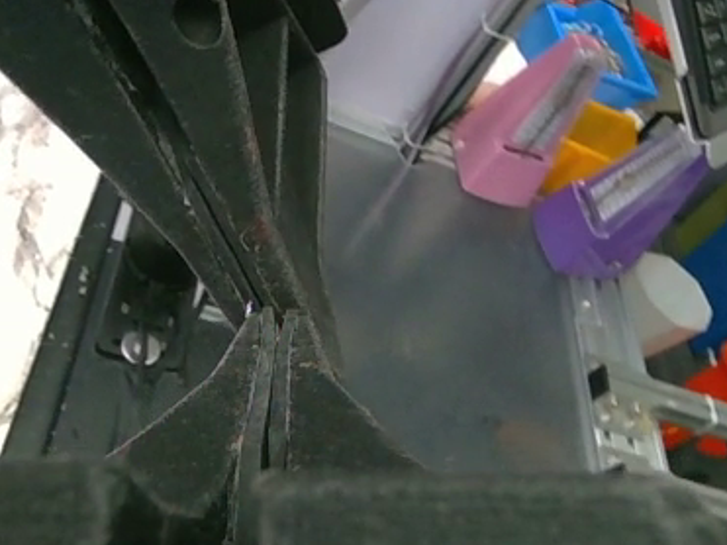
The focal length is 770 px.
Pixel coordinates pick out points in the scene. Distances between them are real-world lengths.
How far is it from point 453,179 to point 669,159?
0.235 metres

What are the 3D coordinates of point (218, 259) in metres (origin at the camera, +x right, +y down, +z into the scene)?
(-0.028, -0.002, 0.144)

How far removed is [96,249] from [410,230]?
334mm

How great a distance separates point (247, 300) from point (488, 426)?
2.014 feet

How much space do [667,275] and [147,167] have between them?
200.5 centimetres

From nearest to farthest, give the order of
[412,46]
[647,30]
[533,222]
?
1. [412,46]
2. [533,222]
3. [647,30]

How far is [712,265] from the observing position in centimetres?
237.7

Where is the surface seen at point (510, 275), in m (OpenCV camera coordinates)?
(0.163, 0.003, 0.867)

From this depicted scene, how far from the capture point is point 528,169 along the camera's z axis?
0.901 meters

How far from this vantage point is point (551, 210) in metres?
0.921

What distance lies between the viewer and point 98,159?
13.5 centimetres

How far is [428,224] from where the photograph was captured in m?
0.849

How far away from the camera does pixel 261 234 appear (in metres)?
0.143

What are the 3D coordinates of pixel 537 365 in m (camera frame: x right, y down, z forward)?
(0.179, 0.095, 0.807)

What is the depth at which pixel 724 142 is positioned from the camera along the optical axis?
1.943ft

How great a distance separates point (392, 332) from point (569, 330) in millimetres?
232

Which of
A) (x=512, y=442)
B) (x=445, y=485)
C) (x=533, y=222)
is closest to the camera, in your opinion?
(x=445, y=485)

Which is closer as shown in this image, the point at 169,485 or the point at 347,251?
the point at 169,485

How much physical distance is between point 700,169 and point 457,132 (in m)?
0.274

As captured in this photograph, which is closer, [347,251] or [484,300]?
[347,251]

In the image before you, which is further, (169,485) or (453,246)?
(453,246)

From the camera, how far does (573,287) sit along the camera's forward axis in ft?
2.959

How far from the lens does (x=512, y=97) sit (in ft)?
2.849
